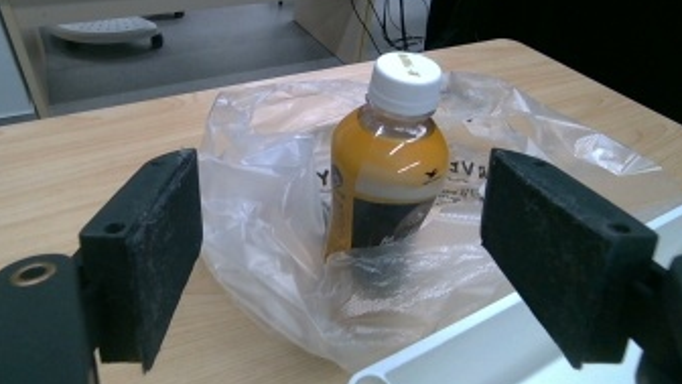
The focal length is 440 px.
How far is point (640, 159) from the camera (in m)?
0.30
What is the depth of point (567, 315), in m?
0.07
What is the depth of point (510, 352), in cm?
22.6
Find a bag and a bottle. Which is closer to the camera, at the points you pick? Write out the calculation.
Bag: at (273, 192), depth ≈ 24.5 cm
Bottle: at (388, 175), depth ≈ 19.7 cm
Depths: 19.7 < 24.5
Answer: bottle
